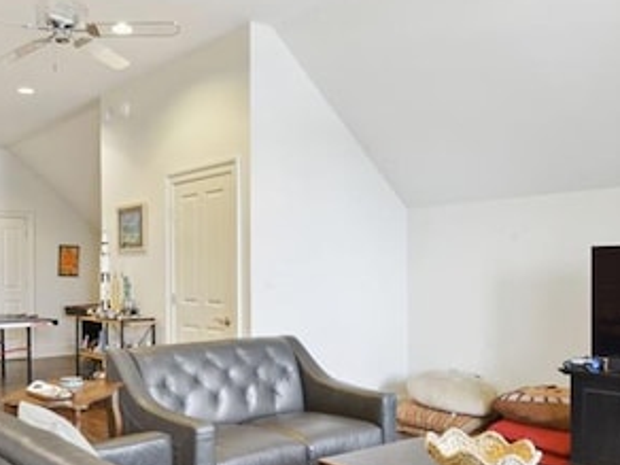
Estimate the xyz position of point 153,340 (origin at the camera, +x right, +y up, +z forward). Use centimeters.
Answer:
(-138, -95, 573)

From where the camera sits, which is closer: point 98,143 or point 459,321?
point 459,321

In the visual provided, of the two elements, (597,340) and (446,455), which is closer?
(446,455)

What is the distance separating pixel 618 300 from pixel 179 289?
10.2ft

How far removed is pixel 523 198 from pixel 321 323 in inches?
68.1

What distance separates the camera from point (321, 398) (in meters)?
3.85

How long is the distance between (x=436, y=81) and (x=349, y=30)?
67 cm

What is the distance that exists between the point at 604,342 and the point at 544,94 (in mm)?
1552

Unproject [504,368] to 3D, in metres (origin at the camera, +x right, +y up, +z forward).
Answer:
(1.43, -1.05, 5.41)

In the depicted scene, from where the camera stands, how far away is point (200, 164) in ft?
17.2

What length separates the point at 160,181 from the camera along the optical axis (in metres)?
5.70

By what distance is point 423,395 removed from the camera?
5242 mm

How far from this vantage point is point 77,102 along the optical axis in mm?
6801

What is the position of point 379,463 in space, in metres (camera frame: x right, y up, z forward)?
(0.26, -0.91, 2.67)

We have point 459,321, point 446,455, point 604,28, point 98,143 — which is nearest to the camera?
point 446,455

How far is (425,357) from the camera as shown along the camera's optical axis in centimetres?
584

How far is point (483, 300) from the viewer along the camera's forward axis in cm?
553

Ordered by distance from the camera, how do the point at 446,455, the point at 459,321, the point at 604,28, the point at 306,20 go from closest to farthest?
the point at 446,455
the point at 604,28
the point at 306,20
the point at 459,321

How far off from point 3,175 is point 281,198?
227 inches

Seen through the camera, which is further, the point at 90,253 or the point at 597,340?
the point at 90,253

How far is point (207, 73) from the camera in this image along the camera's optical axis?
5.23 meters

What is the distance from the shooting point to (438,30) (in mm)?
4436

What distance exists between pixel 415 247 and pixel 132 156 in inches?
103
